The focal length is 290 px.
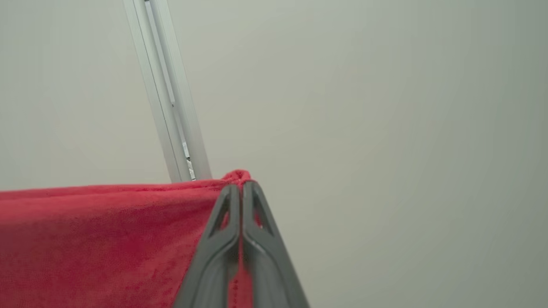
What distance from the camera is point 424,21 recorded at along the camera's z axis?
48.1 cm

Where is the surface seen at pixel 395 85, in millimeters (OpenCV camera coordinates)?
(199, -113, 501)

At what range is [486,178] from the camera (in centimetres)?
53.7

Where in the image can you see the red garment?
(26, 261)

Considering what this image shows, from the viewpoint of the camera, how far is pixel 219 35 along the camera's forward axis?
467 mm

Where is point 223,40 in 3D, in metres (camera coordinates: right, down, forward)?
(-0.084, -0.188, 0.469)

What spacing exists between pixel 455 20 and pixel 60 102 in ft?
2.262

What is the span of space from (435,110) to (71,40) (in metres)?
0.638

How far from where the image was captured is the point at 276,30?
0.471m

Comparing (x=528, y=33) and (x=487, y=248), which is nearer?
(x=528, y=33)

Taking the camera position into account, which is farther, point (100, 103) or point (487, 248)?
point (487, 248)

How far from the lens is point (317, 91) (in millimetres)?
497

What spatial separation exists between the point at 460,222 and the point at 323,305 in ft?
0.926

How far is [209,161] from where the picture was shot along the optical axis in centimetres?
50.7

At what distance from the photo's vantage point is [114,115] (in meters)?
0.491

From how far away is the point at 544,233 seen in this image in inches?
22.03

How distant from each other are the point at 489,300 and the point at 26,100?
924mm
